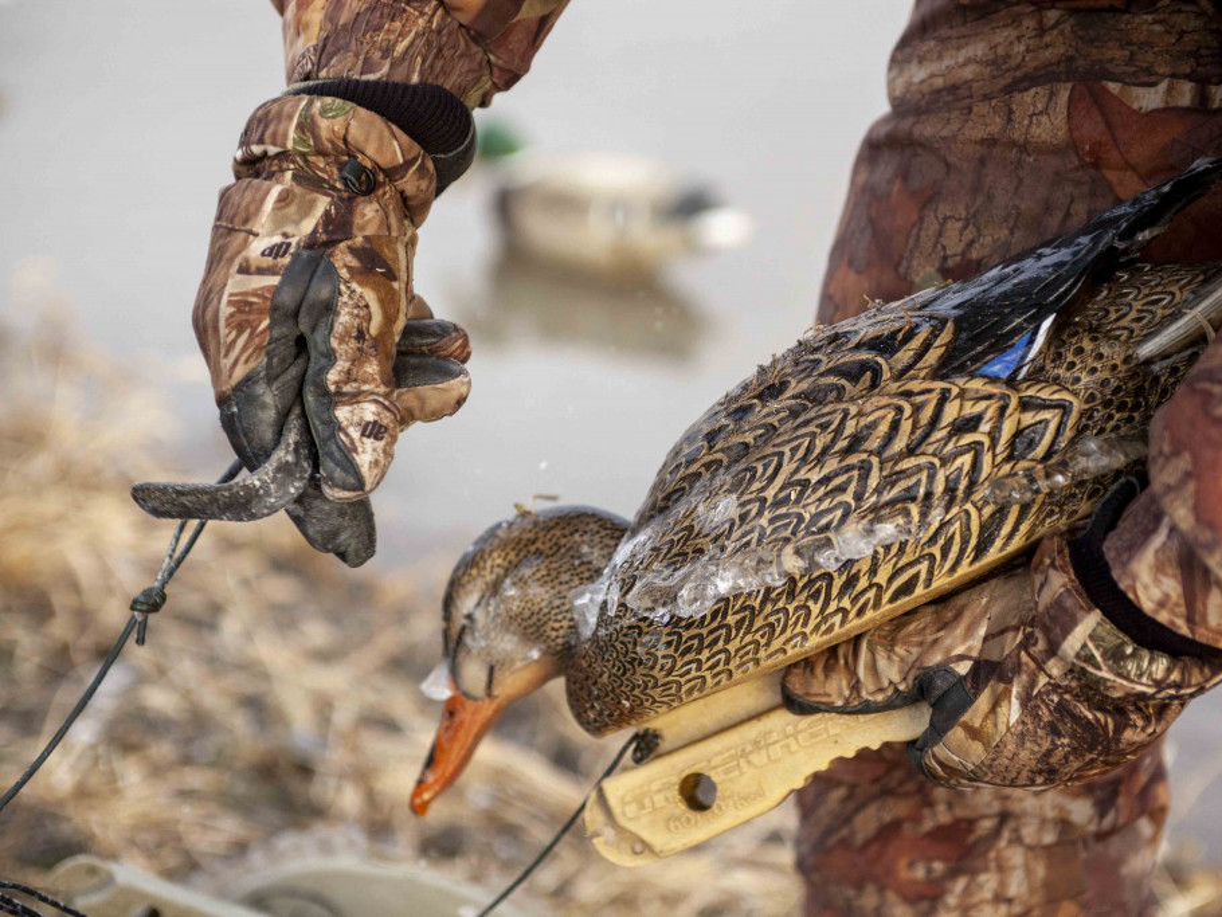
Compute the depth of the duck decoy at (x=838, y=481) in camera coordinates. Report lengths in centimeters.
55.4

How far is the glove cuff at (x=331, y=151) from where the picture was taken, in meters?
0.590

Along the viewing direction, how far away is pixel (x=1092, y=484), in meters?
0.550

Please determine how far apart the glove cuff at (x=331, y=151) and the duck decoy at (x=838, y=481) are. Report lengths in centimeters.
22.6

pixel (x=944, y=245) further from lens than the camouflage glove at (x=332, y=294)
Yep

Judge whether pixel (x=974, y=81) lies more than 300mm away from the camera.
Yep

